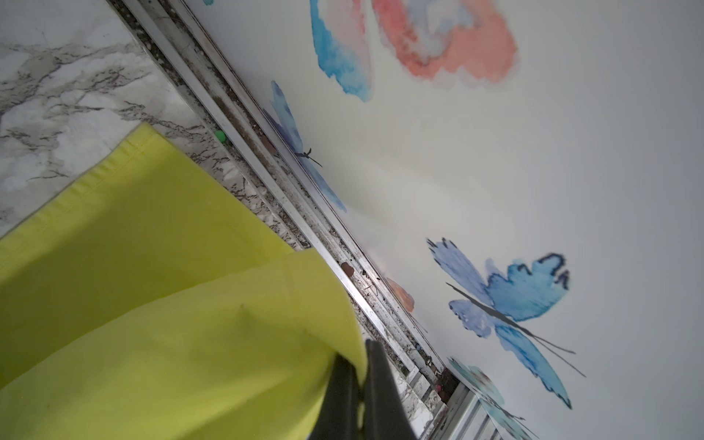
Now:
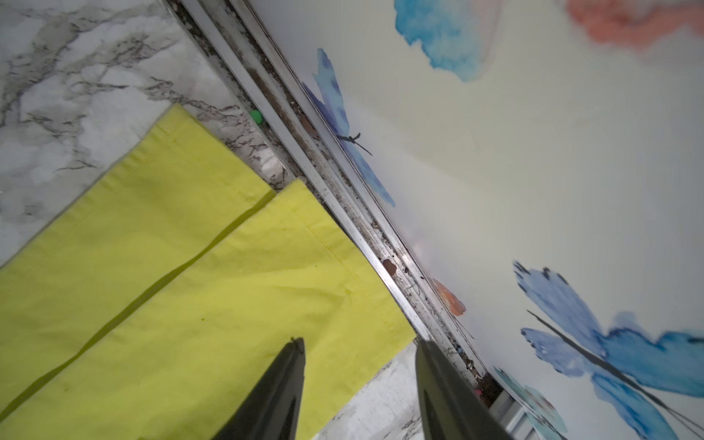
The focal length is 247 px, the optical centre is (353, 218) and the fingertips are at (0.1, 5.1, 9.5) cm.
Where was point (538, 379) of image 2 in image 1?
[473, 352]
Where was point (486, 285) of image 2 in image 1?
[419, 269]
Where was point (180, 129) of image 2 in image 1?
[148, 143]
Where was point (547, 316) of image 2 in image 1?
[457, 283]
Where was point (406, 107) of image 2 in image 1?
[337, 123]
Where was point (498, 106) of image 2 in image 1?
[385, 118]
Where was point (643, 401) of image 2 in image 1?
[522, 337]
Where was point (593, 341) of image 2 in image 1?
[484, 294]
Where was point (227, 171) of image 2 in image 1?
[190, 179]
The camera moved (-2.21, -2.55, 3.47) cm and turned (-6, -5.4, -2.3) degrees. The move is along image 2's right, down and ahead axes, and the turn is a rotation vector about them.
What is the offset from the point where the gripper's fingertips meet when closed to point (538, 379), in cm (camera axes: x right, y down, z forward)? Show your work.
In image 1: (473, 352)
Lens distortion: small
Corrected for the turn = (473, 352) rotated by (6, 5.4, 2.3) degrees = (491, 331)
Disparity in y = 331 - 379 = -48 px
Pixels from centre = 331 - 218 = 113 px
Depth = (focal length * move down - pixels from centre * move ahead) / disparity = (247 * (-2.55) - 113 * 3.47) / (-48) = (-629.85 - 392.11) / (-48) = -1021.96 / (-48) = 21.3 cm
Right of the camera ~ 16.1 cm
Down from the camera ~ 13.0 cm
From the fingertips = (right, down, depth) - fingertips = (16.1, 13.0, 21.3) - (0.1, 5.1, 9.5) = (16.0, 7.9, 11.8) cm
Between the fingers? no
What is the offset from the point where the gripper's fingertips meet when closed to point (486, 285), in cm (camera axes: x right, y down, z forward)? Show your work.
In image 1: (419, 269)
Lens distortion: small
Corrected for the turn = (419, 269) rotated by (6, 5.4, 2.3) degrees = (442, 247)
Disparity in x = 442 - 486 = -44 px
Pixels from centre = 442 - 353 = 89 px
Depth = (focal length * move right - pixels from centre * move ahead) / disparity = (247 * (-2.21) - 89 * 3.47) / (-44) = (-545.87 - 308.83) / (-44) = -854.7 / (-44) = 19.4 cm
Right of the camera ~ 10.5 cm
Down from the camera ~ 4.9 cm
From the fingertips = (right, down, depth) - fingertips = (10.5, 4.9, 19.4) - (0.1, 5.1, 9.5) = (10.4, -0.2, 9.9) cm
Between the fingers? no
